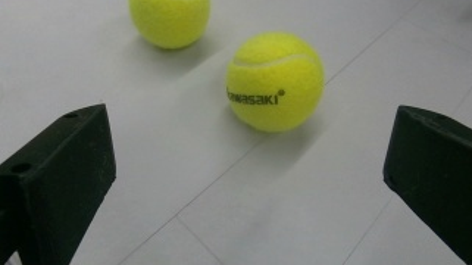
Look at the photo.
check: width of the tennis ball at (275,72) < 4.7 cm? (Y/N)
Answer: N
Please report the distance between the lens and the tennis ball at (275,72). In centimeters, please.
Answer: 18.9
